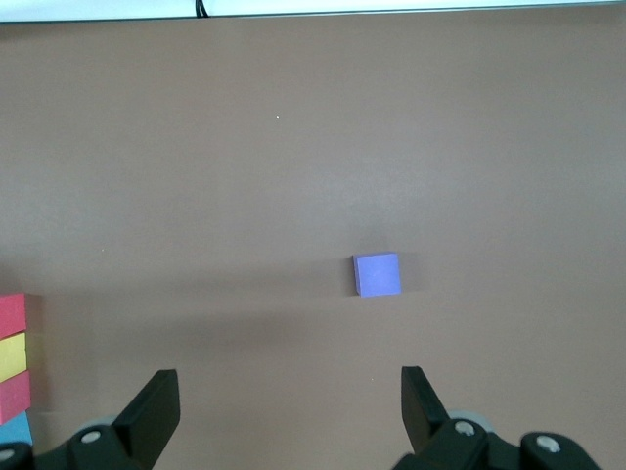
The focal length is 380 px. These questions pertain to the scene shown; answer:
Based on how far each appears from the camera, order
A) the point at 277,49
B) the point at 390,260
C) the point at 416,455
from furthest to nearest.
the point at 277,49, the point at 390,260, the point at 416,455

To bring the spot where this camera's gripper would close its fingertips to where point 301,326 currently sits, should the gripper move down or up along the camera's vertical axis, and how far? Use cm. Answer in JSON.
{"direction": "down", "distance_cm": 8.7}

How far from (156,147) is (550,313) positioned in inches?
27.52

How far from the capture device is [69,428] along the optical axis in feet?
2.024

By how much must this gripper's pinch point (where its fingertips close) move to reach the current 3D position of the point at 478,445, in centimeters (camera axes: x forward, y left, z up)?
(-6.7, -5.3, 0.6)

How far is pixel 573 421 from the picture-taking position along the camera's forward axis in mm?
623

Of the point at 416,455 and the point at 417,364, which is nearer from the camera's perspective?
the point at 416,455

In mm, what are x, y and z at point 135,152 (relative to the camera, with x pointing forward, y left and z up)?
(609, 291, 136)

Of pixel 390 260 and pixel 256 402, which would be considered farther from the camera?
pixel 256 402

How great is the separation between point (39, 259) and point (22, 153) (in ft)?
0.575

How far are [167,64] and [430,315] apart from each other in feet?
1.942

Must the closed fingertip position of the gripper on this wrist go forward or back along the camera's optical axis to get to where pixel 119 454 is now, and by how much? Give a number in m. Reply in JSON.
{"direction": "back", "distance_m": 0.071}

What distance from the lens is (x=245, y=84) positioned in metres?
0.609

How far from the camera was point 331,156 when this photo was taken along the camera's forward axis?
61.3 centimetres

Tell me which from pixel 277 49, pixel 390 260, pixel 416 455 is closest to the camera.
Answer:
pixel 416 455

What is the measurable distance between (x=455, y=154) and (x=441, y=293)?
0.228 metres

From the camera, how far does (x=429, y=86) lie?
2.007 feet

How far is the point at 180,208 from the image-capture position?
611 millimetres

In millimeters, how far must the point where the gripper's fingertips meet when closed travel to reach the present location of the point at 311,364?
479

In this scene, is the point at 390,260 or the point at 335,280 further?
the point at 335,280

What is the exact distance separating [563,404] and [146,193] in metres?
0.770

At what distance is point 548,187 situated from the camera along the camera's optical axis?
24.26 inches

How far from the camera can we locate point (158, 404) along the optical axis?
13.0 cm

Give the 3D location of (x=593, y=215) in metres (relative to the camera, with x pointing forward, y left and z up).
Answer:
(0.617, -0.458, 0.034)

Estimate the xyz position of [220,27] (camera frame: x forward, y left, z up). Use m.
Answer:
(0.608, 0.153, 0.337)

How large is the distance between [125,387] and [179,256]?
234mm

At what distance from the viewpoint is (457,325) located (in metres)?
0.620
